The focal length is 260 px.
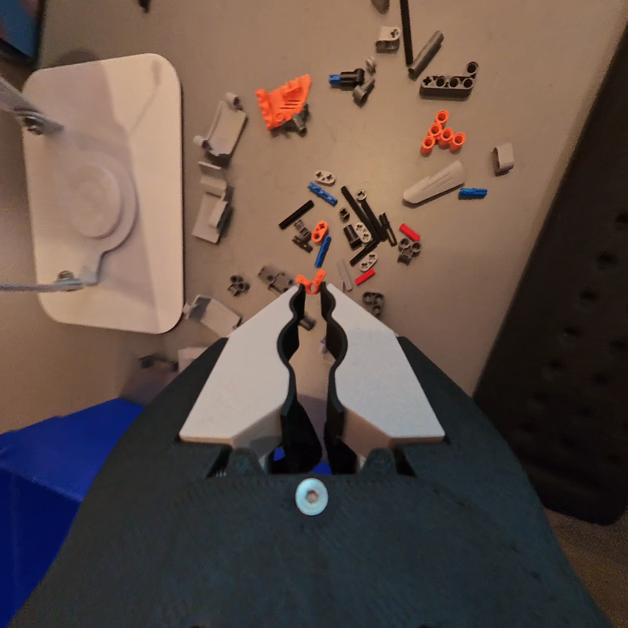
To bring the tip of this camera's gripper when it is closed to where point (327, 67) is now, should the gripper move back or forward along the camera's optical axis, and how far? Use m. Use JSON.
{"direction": "forward", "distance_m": 0.033}

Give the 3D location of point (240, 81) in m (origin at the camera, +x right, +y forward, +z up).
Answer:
(-0.056, 0.199, 0.176)

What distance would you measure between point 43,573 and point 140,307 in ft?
0.81

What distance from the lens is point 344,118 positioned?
0.612 feet

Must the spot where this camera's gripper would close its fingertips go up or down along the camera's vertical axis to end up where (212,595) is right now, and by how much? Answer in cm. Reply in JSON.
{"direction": "down", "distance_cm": 5.7}

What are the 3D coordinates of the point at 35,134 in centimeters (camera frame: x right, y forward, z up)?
(-25.7, 24.3, 16.5)

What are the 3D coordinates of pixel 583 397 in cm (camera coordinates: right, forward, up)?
(16.1, 15.7, -5.0)

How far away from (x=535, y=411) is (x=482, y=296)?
7.8 cm

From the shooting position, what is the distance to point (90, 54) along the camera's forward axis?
0.22 m

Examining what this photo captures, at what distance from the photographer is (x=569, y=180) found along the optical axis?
0.16 metres

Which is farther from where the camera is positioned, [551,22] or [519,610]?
[551,22]

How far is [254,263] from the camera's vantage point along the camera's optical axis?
0.707ft

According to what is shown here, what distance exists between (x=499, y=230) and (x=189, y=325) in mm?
251

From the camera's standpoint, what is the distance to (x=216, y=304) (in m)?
0.23

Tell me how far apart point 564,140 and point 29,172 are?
1.415 feet

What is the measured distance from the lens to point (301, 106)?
185mm

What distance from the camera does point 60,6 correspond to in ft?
0.74

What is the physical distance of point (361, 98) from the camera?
0.579ft

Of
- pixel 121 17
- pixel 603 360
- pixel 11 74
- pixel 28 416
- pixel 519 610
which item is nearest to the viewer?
pixel 519 610

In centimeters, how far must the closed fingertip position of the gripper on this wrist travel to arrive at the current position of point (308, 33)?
18.4

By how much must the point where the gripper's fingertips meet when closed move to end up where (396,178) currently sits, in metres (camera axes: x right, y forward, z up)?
(0.058, 0.032, 0.079)

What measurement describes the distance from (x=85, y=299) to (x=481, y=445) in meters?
0.33

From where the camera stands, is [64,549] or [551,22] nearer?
[64,549]

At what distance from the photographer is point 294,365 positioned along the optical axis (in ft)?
0.72

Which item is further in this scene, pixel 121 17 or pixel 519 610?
pixel 121 17

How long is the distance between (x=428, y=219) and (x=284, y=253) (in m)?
0.11

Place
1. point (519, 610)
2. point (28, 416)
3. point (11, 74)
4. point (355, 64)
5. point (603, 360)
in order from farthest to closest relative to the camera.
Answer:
point (28, 416)
point (11, 74)
point (355, 64)
point (603, 360)
point (519, 610)
